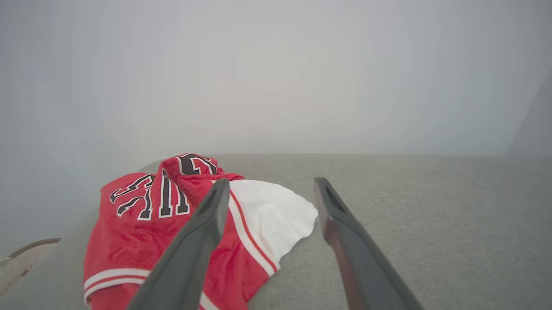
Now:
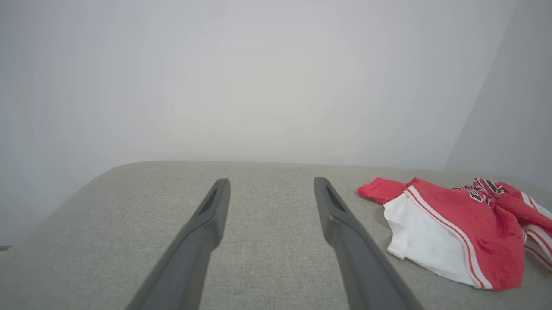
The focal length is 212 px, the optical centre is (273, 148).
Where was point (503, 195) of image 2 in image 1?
out of view
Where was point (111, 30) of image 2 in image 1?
[139, 27]
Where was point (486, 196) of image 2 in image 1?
out of view
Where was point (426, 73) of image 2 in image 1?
[484, 44]
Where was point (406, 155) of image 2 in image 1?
[459, 141]
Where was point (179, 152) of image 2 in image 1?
[211, 145]
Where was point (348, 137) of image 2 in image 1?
[390, 123]
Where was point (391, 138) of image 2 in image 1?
[441, 122]
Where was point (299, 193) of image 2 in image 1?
[338, 187]
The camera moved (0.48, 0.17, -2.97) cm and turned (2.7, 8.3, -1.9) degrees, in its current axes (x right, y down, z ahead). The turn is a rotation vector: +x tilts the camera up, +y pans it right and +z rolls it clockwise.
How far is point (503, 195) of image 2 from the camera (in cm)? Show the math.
Match in image 1: out of view, so can't triangulate
Estimated depth: about 31.0 cm
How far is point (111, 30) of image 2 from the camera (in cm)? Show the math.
Match in image 1: (139, 27)
Lens distortion: too large to triangulate
Estimated depth: about 48.3 cm
